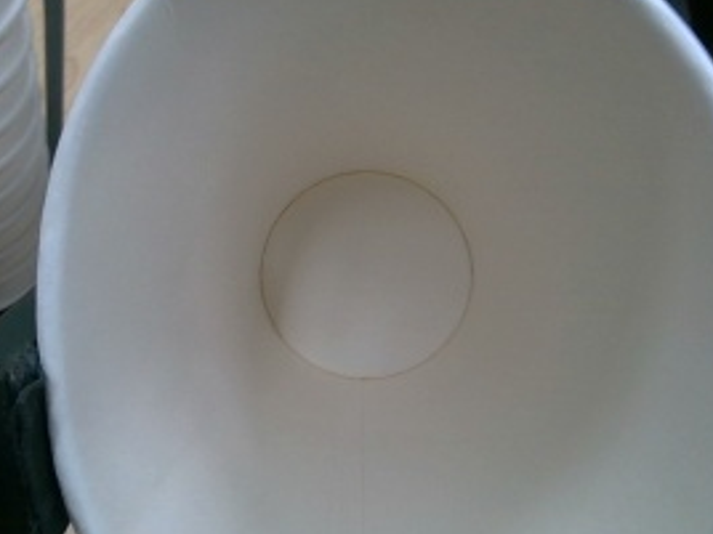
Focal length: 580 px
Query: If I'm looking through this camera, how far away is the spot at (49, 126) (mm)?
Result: 207 millimeters.
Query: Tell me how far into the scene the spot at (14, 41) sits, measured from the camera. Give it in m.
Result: 0.151 meters.
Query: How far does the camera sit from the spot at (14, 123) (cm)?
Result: 16.6 centimeters.
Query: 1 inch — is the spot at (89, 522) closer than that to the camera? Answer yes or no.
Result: No.
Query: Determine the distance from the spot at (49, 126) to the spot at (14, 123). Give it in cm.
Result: 4.4 centimeters.
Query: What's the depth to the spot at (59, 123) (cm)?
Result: 20.9 centimeters.
